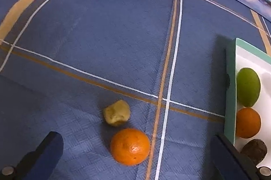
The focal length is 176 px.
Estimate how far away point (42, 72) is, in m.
0.177
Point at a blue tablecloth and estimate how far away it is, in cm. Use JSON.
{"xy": [79, 28], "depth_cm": 21.0}
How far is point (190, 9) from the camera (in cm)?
26.9
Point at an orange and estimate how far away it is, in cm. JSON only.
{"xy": [130, 146], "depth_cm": 13.8}
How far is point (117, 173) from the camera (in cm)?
15.2
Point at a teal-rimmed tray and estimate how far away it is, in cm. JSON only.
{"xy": [229, 80], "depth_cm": 21.3}
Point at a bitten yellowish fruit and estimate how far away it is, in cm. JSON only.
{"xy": [117, 112], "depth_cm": 15.9}
